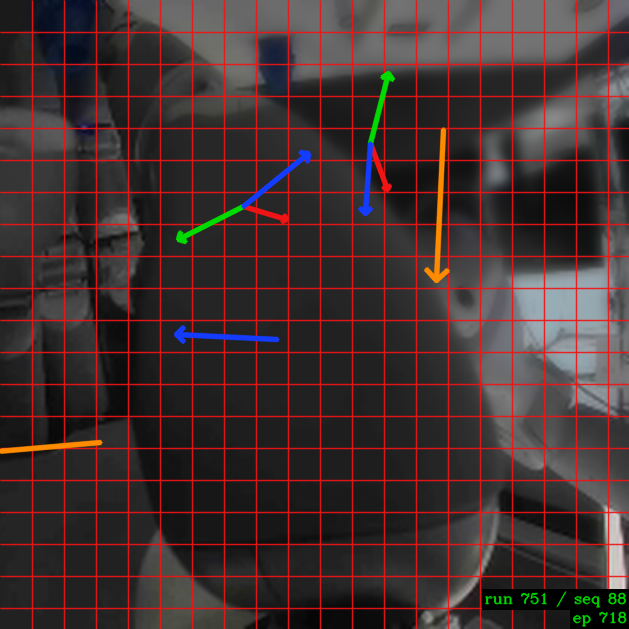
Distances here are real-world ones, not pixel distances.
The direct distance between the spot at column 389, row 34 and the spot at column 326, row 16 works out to 1.5 in.
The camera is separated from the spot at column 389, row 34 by 8.2 in.
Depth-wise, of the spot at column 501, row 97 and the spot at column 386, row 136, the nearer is the spot at column 501, row 97.
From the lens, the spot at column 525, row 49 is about 10.6 in away.
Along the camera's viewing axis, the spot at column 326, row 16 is 7.6 in out.
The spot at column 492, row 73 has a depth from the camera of 12.7 in.
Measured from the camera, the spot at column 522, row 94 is 15.9 in away.
